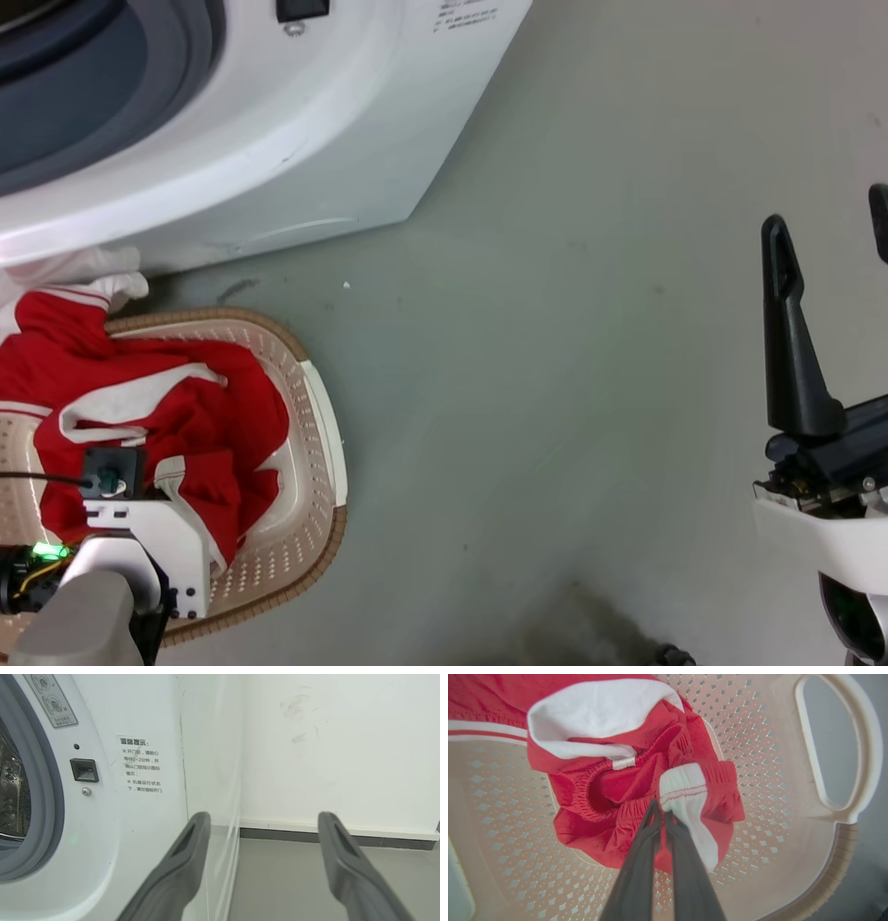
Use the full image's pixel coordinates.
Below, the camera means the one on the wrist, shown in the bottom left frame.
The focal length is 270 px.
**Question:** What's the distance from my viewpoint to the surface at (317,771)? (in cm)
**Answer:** Roughly 83.6 cm

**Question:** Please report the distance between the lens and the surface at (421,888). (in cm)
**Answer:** Roughly 71.7 cm

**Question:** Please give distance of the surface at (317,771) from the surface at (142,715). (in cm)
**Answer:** Roughly 71.5 cm

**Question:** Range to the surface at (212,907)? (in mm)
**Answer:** Roughly 436 mm

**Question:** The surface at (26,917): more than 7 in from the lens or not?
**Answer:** Yep

